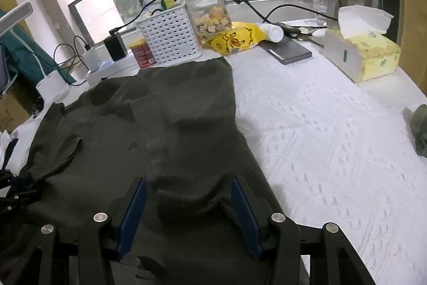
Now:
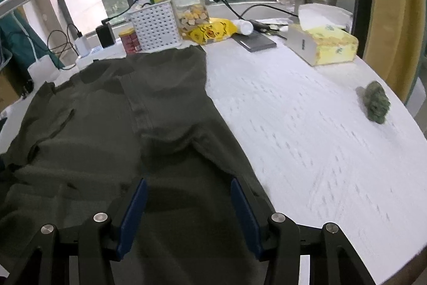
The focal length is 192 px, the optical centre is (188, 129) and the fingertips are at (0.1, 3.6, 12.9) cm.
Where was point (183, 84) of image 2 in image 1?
[207, 115]
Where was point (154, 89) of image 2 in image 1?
[172, 118]
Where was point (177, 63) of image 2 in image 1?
[198, 82]
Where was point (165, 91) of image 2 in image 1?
[185, 123]
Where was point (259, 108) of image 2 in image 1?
[302, 147]
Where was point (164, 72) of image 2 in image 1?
[183, 95]
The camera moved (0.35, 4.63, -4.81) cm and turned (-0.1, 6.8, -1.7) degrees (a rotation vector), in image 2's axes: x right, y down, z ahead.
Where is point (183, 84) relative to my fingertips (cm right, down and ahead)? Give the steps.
In image 1: (207, 115)
Lens distortion: small
Without the rotation = (207, 115) rotated by (0.1, -6.8, 1.7) degrees = (185, 115)
Parallax in y = 115 - 84 = 31 px
Pixels from centre = 115 - 129 = -14 px
Depth = (focal length * move down - pixels from centre * move ahead) / parallax = (192 * 4.63 - (-14) * (-4.81)) / 31 = (888.96 - 67.34) / 31 = 821.62 / 31 = 26.5 cm
Right of the camera = (x - centre x) * depth / focal length = (183 - 188) * 26.5 / 192 = -0.7 cm
Down from the camera = (y - centre y) * depth / focal length = (84 - 129) * 26.5 / 192 = -6.2 cm
From the fingertips = (right, down, depth) - fingertips = (-0.7, -6.2, 26.5) - (0.1, 3.6, 12.9) = (-0.8, -9.8, 13.6) cm
Between the fingers? no
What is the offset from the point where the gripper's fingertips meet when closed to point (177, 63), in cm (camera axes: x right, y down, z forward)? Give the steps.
In image 1: (198, 82)
Lens distortion: too large to triangulate
Estimated depth ~ 31.8 cm
Right of the camera ~ -2.0 cm
Down from the camera ~ -11.5 cm
From the fingertips = (right, down, depth) - fingertips = (-2.0, -11.5, 31.8) - (0.1, 3.6, 12.9) = (-2.1, -15.1, 18.9) cm
Between the fingers? no
